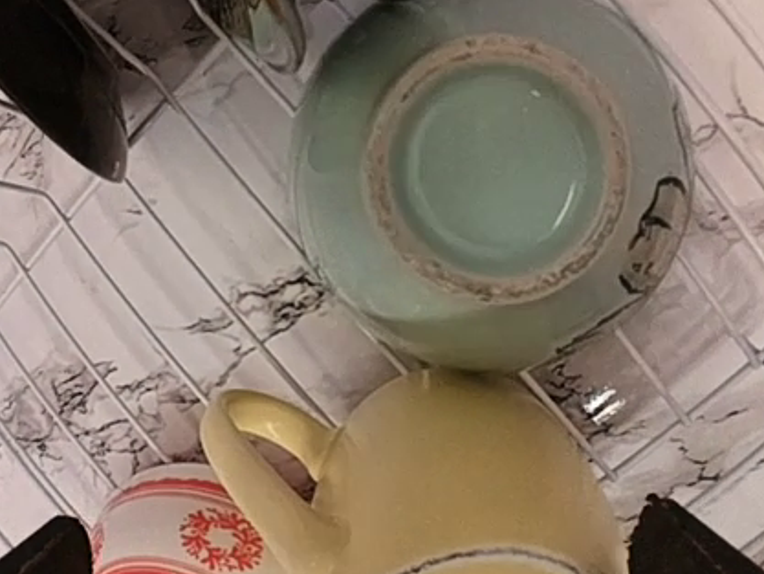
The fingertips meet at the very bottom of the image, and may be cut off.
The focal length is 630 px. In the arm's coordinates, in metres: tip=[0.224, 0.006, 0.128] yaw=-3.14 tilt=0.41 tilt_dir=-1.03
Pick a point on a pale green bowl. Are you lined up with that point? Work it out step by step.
Pale green bowl: at (495, 167)
Spot straight below the gripper: (379, 503)
Gap right in the picture ≈ 0.020 m
Gap up in the picture ≈ 0.062 m
Picture right, in the arm's axes = (cos(yaw), sin(yaw)) = (cos(-3.14), sin(-3.14)) = (-1.000, -0.002)
Picture up, in the arm's axes = (-sin(yaw), cos(yaw)) = (0.002, -1.000)
Move = gap right · picture right + gap up · picture up = 0.020 · (-1.000, -0.002) + 0.062 · (0.002, -1.000) = (-0.020, -0.062) m
New position = tip + move = (0.224, 0.006) + (-0.020, -0.062) = (0.204, -0.056) m
Length of the move = √((-0.020)² + (-0.062)²) = 0.065 m
Lined up (within 0.02 m)? 0.065 ≥ 0.02, so no
